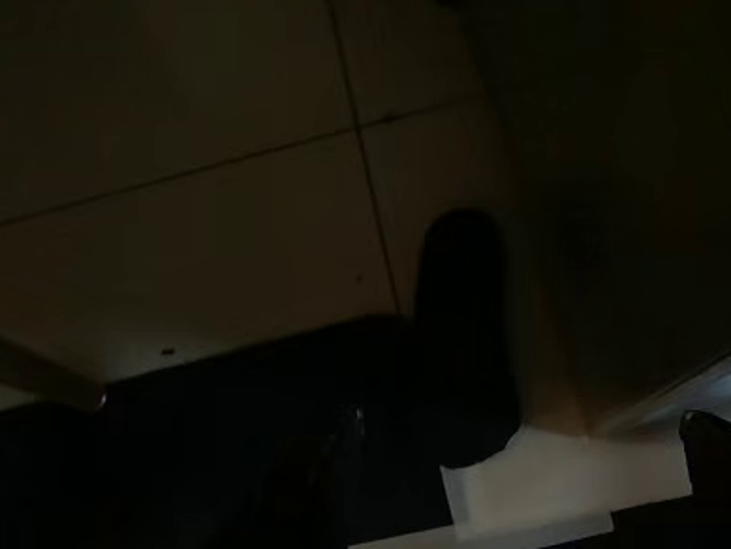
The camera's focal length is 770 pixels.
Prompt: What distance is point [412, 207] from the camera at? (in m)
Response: About 0.648m.

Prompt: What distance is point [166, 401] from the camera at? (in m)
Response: About 0.648m.

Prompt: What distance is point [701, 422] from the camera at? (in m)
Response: About 0.104m.

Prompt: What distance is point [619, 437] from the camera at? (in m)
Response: About 0.560m.

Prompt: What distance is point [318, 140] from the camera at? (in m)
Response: About 0.684m.

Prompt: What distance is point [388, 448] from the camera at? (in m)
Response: About 0.598m.

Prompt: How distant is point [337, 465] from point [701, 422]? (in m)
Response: I get 0.052m.

